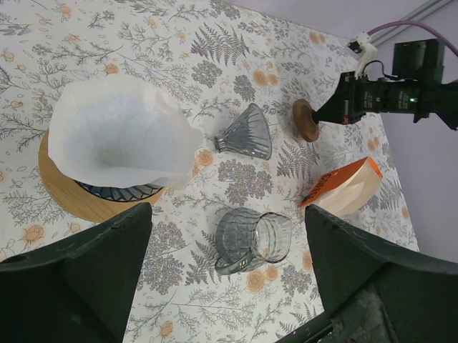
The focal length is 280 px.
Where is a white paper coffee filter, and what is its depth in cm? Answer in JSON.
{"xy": [122, 133], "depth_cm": 24.9}
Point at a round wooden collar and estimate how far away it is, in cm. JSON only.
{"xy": [86, 206], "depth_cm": 25.0}
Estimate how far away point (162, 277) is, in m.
0.41
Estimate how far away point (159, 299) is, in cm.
40.4
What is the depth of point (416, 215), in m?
0.87
